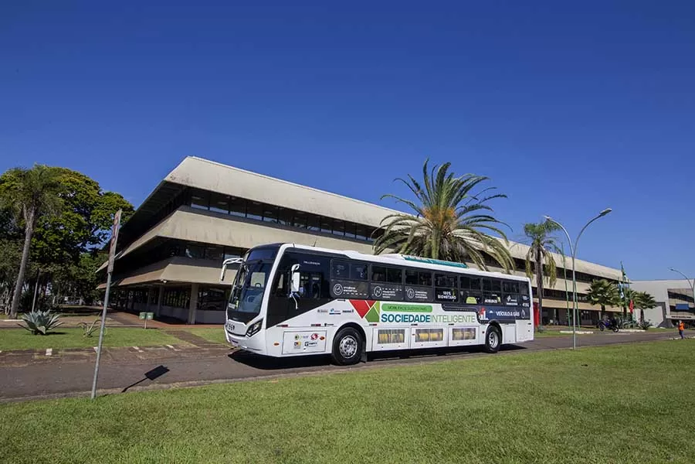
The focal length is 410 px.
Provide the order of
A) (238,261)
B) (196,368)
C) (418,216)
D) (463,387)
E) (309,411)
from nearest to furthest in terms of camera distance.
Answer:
1. (309,411)
2. (463,387)
3. (196,368)
4. (238,261)
5. (418,216)

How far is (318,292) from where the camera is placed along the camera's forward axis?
39.3ft

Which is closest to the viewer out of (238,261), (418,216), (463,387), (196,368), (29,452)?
(29,452)

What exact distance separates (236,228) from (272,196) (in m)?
3.58

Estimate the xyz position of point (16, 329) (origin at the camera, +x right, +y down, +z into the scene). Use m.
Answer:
(-15.45, 4.56, 19.20)

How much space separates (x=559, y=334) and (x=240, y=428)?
3353 cm

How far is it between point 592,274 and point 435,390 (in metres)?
67.4

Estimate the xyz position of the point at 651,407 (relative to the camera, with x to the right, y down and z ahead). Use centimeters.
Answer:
(523, 303, 708)

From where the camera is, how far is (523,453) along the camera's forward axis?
470 cm

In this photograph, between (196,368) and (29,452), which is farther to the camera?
(196,368)

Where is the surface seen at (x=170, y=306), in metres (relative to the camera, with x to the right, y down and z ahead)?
(-15.29, 6.43, 35.47)

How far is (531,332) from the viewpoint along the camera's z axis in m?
19.4

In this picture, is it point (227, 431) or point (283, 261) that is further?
point (283, 261)

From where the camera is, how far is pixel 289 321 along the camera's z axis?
11.2 m

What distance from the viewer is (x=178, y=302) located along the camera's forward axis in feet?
109

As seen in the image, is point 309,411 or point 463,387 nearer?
point 309,411

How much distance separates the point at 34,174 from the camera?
94.1 feet

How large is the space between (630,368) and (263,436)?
11862 millimetres

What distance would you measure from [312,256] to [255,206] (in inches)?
771

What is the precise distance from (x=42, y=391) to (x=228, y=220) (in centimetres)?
2187

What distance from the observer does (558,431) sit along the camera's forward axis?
219 inches

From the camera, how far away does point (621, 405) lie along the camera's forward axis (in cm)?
718

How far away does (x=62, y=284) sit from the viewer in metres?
51.7
